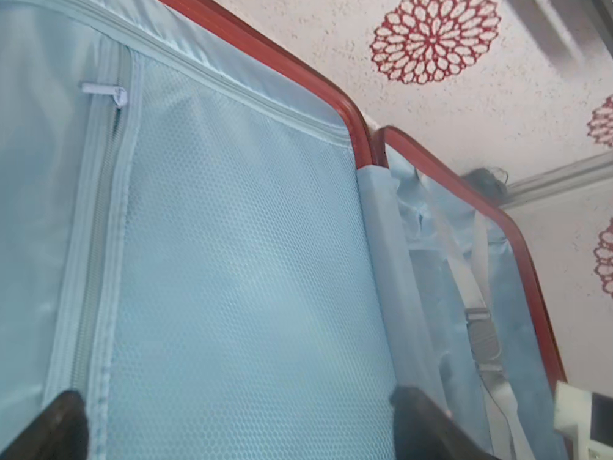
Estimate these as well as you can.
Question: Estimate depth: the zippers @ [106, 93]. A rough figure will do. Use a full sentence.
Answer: The range from the camera to the zippers @ [106, 93] is 8 inches.

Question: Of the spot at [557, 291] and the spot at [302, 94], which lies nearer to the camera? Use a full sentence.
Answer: Between the spot at [557, 291] and the spot at [302, 94], the one closer to the camera is the spot at [302, 94].

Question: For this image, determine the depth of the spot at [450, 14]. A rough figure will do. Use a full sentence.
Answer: The distance from the camera to the spot at [450, 14] is 21 inches.

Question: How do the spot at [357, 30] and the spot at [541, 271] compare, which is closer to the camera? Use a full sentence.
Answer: Of the spot at [357, 30] and the spot at [541, 271], the shallower in depth is the spot at [357, 30].

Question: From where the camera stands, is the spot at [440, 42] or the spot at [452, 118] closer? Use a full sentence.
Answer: Between the spot at [440, 42] and the spot at [452, 118], the one more in the foreground is the spot at [440, 42].

